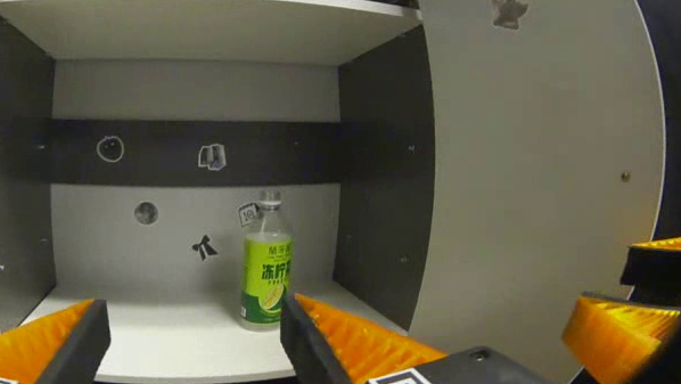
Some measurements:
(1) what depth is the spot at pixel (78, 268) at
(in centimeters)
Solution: Approx. 47.6 centimetres
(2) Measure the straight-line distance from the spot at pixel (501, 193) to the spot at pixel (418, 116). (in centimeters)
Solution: Approx. 17.5 centimetres
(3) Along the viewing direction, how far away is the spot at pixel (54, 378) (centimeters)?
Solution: Approx. 7.4 centimetres
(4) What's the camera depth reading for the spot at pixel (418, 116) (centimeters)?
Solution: Approx. 44.8 centimetres
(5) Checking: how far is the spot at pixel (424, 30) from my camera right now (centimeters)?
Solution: Approx. 41.4 centimetres
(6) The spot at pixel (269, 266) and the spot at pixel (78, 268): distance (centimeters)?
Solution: Approx. 33.6 centimetres
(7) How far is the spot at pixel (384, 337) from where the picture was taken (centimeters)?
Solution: Approx. 12.9 centimetres
